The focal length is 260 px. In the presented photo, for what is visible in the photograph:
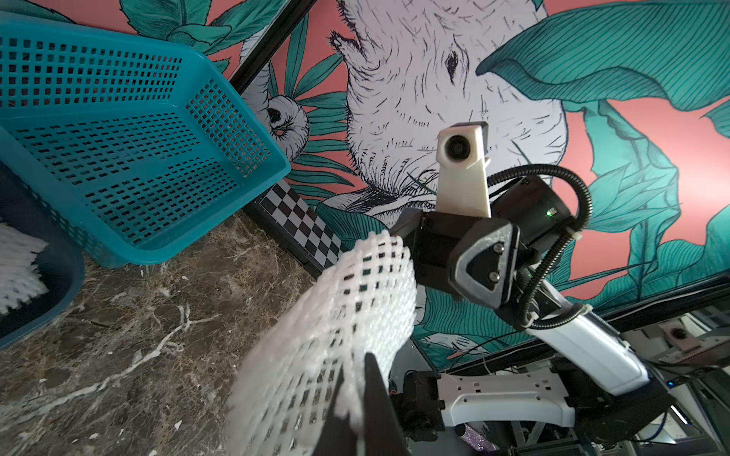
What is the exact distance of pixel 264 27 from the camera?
60.6 centimetres

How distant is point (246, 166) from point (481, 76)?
53.4cm

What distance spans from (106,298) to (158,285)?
52 mm

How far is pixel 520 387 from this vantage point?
1.362ft

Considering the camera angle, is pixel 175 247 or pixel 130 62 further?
pixel 130 62

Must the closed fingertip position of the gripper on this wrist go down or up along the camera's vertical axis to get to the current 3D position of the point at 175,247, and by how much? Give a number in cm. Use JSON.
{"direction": "up", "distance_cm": 2.4}

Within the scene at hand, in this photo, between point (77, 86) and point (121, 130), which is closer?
point (77, 86)

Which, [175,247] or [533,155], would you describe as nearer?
[175,247]

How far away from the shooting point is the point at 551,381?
405 millimetres

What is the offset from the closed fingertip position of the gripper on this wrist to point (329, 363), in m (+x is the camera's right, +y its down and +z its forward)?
(-0.009, -0.008, -0.014)

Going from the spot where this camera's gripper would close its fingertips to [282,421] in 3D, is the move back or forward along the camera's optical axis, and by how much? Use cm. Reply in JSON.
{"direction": "back", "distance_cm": 2.0}

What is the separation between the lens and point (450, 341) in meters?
0.791

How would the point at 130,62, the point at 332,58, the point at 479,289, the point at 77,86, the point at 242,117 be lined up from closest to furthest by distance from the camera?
the point at 479,289
the point at 77,86
the point at 130,62
the point at 242,117
the point at 332,58

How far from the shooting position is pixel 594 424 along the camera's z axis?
13.80 inches

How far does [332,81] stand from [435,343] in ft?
2.539

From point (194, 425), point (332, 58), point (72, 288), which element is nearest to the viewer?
point (72, 288)

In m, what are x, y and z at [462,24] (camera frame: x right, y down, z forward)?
(0.219, -0.385, 0.534)

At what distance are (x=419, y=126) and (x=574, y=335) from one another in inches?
18.67

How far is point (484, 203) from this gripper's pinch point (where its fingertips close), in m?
0.183

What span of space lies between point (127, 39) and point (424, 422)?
0.705 m

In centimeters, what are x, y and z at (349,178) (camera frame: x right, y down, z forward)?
(-2.6, -11.0, 70.7)

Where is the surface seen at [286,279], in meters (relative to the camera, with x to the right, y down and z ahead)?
(-0.145, 0.109, 0.515)

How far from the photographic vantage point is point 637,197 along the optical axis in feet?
1.776

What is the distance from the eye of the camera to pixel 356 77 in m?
0.624

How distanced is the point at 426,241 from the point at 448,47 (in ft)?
1.637

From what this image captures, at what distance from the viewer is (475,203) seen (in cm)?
22.9

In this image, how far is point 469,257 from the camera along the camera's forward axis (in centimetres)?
16.7
